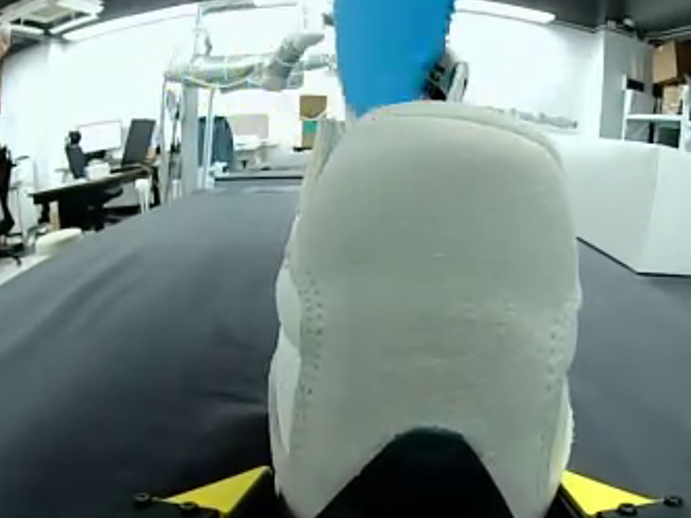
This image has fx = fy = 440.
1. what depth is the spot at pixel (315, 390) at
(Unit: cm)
Roughly 7.3 cm.
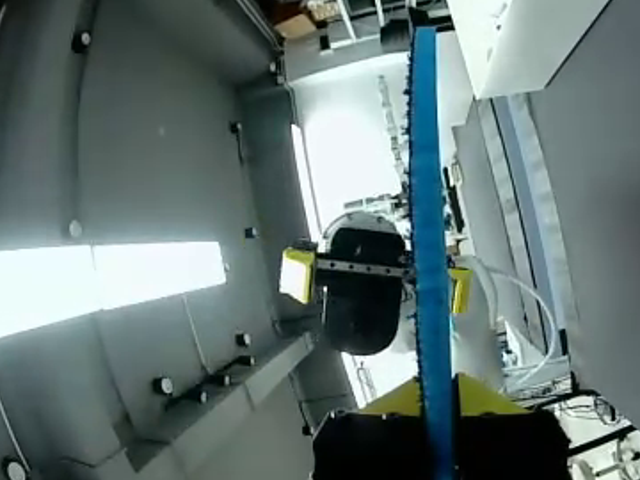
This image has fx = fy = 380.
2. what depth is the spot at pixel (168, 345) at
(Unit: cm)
Roughly 306.9 cm.
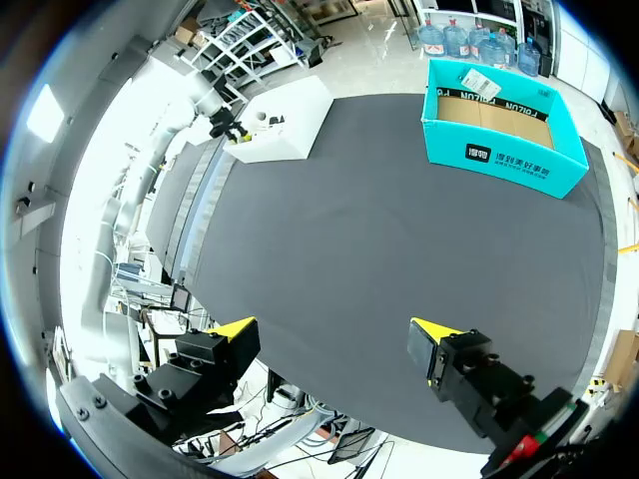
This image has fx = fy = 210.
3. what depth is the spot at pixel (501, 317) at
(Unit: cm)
Roughly 32.0 cm.
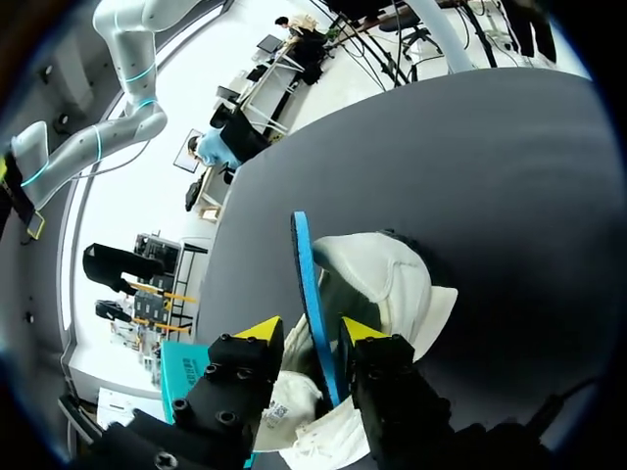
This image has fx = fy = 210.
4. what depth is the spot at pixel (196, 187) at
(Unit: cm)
Roughly 228.0 cm.
